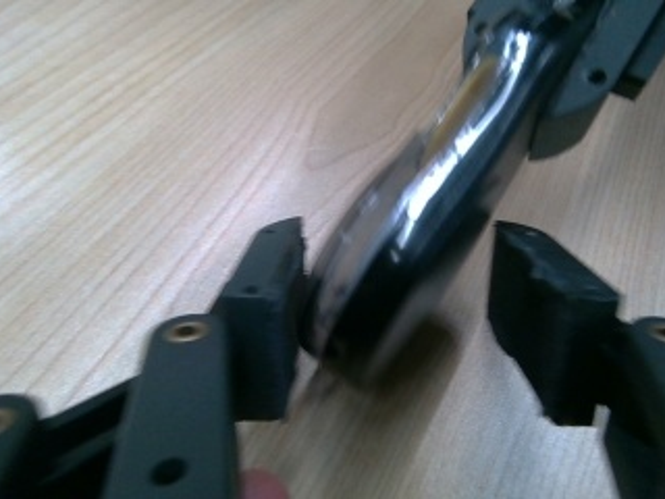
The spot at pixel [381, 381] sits 10.4 cm from the camera.
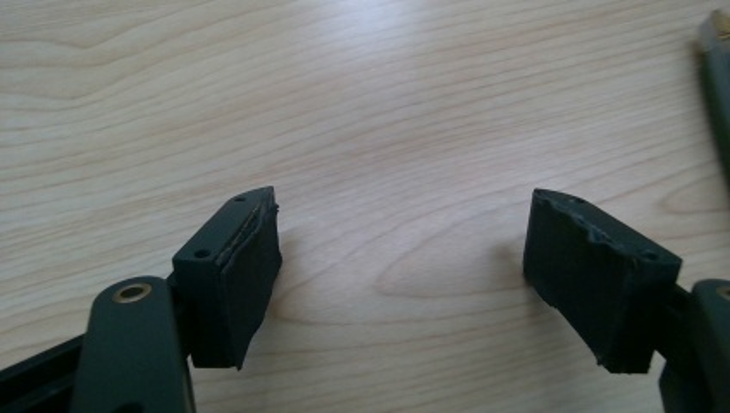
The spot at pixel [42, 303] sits 10.4 cm from the camera.
